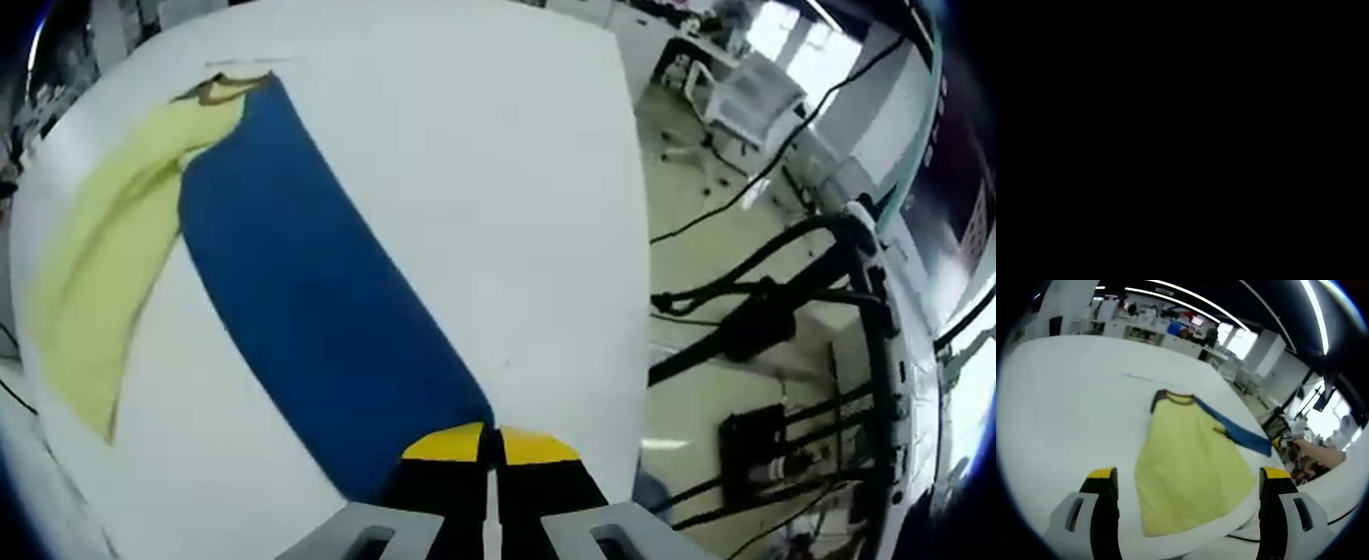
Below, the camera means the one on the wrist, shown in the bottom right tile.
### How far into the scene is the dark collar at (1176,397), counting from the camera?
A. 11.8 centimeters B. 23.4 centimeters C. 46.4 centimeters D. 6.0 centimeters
C

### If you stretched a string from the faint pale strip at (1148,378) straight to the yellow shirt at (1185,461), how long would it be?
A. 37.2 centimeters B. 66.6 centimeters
A

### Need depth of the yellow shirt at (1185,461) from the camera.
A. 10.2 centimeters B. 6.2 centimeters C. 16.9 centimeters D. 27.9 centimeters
D

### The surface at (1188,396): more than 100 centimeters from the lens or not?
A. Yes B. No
B

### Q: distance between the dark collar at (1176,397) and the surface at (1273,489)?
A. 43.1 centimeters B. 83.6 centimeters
A

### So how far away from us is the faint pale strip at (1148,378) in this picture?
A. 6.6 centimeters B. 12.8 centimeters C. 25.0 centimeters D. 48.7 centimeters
D

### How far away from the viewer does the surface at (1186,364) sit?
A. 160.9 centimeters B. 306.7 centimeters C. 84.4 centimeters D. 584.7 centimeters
C

